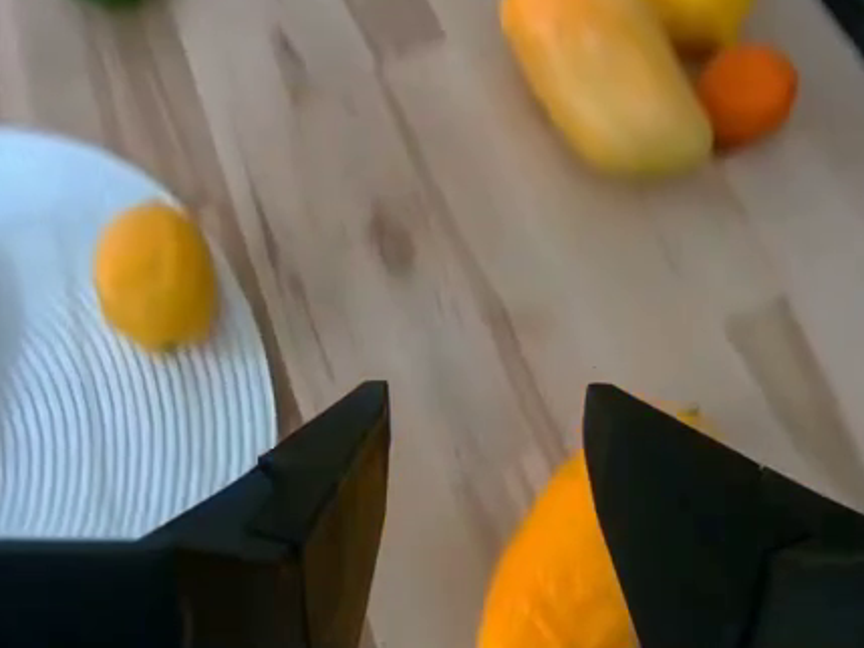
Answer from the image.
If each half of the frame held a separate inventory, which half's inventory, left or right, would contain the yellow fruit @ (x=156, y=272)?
left
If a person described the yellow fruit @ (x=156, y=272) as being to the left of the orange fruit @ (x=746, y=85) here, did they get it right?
yes
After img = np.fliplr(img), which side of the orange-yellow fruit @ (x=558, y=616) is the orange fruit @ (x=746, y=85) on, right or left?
left
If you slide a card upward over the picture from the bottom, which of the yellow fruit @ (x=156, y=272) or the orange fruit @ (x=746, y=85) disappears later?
the orange fruit
